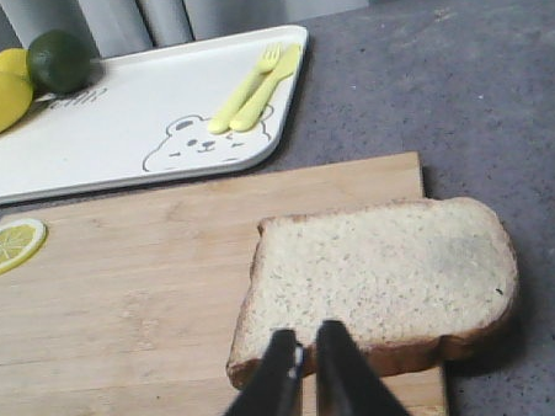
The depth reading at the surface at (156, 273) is 38.0 cm.
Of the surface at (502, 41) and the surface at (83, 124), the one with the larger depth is the surface at (83, 124).
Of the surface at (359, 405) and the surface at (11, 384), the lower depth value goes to the surface at (359, 405).
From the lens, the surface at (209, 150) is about 51.2 cm away.
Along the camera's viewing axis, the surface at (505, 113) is 44.4 cm out.
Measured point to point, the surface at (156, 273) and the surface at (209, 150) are 16.0 cm apart.
